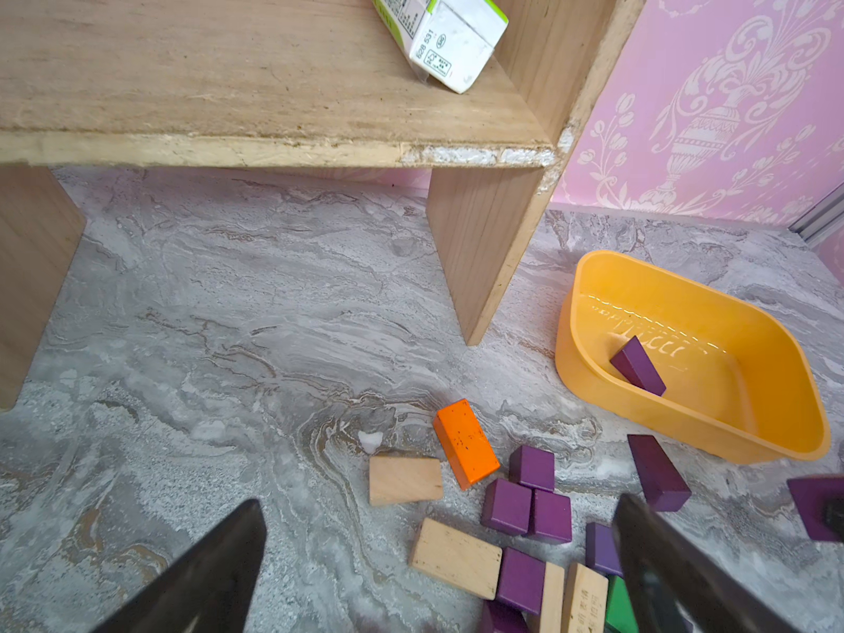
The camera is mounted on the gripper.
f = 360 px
Prompt: How close are the fingertips to the yellow bin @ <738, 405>, distance-wise? Answer in a sentence.
Response: The distance from the fingertips to the yellow bin is 446 millimetres.

Prompt: Should the jaws be shifted right to match up with the purple bar @ <530, 462>?
Response: Yes

Prompt: State the distance between the gripper fingertips and the purple brick @ <664, 486>. Answer in a sentence.
Response: The Euclidean distance from the gripper fingertips to the purple brick @ <664, 486> is 304 millimetres.

Prompt: Looking at this frame, should the TCP go left to align with the orange block?
Response: No

Prompt: Still short of the orange block after the jaws advance 80 millimetres straight ahead?
Response: Yes

